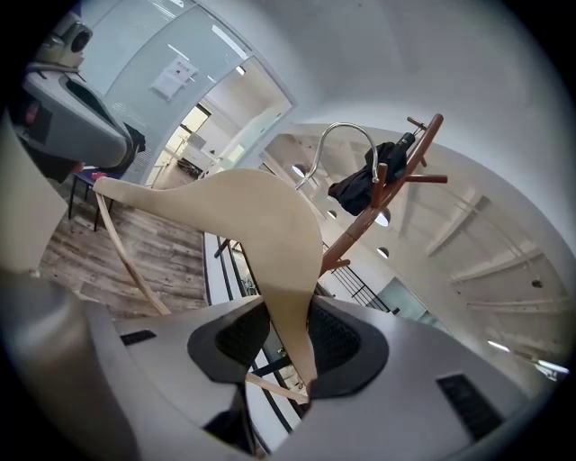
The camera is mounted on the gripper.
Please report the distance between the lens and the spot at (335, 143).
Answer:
342cm
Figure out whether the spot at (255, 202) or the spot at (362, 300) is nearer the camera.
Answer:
the spot at (255, 202)
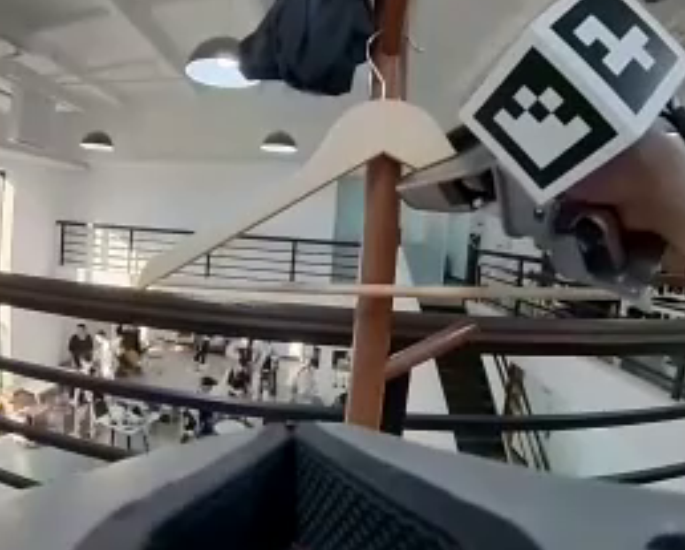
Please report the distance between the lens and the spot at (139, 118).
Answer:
524cm
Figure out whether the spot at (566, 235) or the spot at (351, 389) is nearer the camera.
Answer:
the spot at (566, 235)
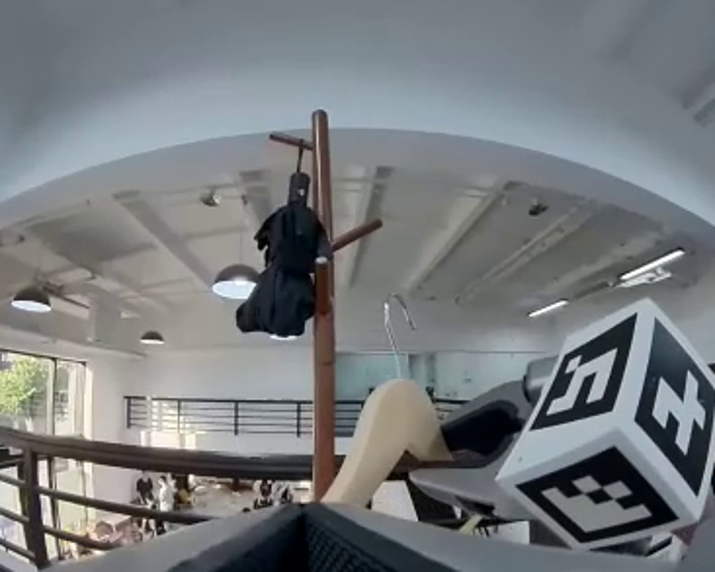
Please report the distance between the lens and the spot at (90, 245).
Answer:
340cm
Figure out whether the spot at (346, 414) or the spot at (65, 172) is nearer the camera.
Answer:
the spot at (65, 172)
